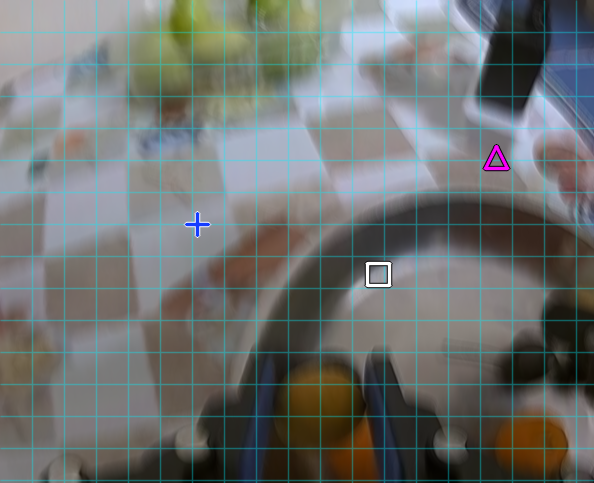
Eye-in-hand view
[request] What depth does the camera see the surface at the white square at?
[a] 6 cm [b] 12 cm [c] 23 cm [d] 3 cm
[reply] c
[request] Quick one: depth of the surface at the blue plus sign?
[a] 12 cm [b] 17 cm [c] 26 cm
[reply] c
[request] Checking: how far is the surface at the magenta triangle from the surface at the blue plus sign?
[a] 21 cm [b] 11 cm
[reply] a
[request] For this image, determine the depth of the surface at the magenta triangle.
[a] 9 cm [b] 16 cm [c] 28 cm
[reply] c
